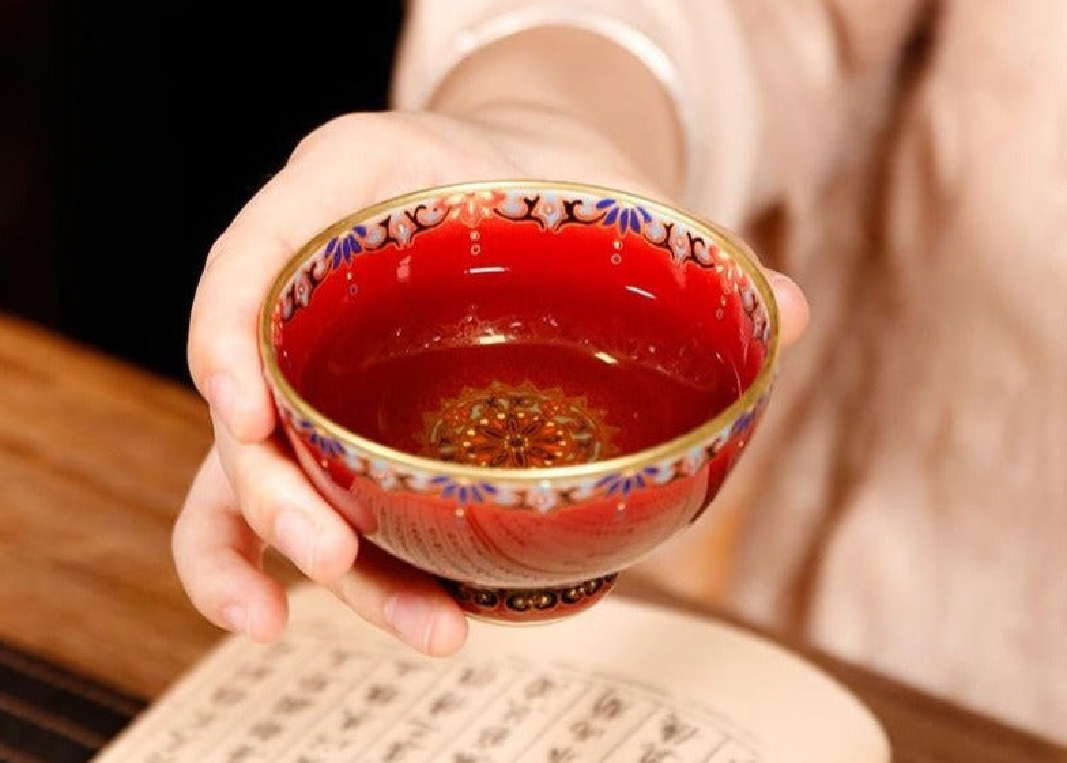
[request] Taking depth into account, what's the distance between pixel x=1036, y=204 and the teacup seen at x=521, y=381? Reply in plain English.
[reply] Measured in 3D, the distance from pixel x=1036, y=204 to the teacup seen at x=521, y=381 is 22.5 centimetres.
[request] When you look at this photo, can you tell me which of the two, pixel x=146, y=453 or the teacup seen at x=521, y=381, is positioned farther away from the camera that took it? Reply in plain English.
[reply] Of pixel x=146, y=453 and the teacup seen at x=521, y=381, the one sitting further away is pixel x=146, y=453.
[request] Estimate the distance from the camera to pixel x=1036, y=204. Reply in plain English.
[reply] From the lens, pixel x=1036, y=204 is about 60.2 centimetres away.
[request] camera to pixel x=1045, y=184 distance pls
Reply in plain English.
[reply] The depth at pixel x=1045, y=184 is 60.1 centimetres.
[request] From the camera, how far is pixel x=651, y=95? Reply in plain English.
[reply] Measured from the camera, pixel x=651, y=95 is 59.6 centimetres away.
